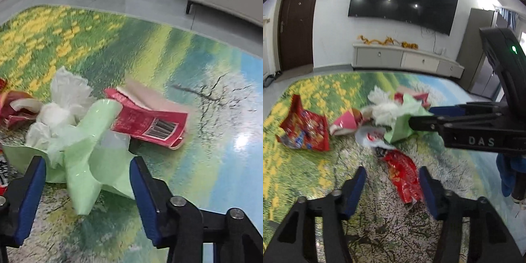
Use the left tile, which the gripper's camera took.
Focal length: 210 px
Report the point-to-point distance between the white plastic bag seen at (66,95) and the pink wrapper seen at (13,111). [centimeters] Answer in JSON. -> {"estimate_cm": 5.2}
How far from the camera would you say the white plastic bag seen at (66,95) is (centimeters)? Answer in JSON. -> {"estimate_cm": 15.6}
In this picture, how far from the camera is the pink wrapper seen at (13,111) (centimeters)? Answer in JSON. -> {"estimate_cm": 15.7}
